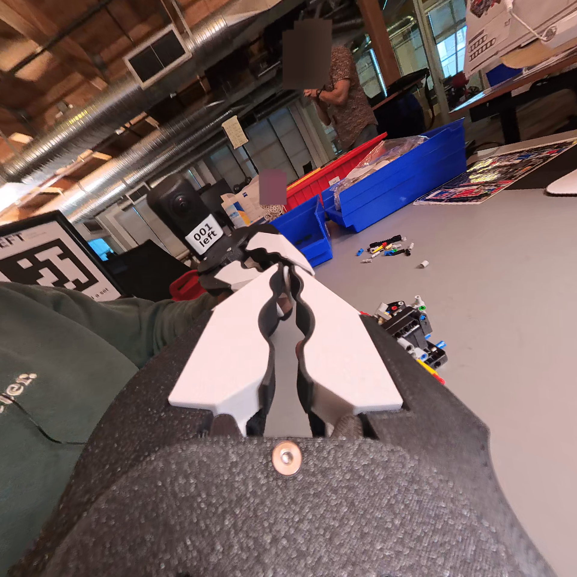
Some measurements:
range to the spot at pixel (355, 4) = 414 cm
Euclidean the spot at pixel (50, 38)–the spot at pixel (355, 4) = 457 cm
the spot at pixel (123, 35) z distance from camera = 305 cm
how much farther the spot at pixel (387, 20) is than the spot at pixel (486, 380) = 442 cm
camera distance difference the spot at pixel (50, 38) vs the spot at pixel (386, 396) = 239 cm
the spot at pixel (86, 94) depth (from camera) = 334 cm
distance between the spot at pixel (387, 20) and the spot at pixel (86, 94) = 539 cm
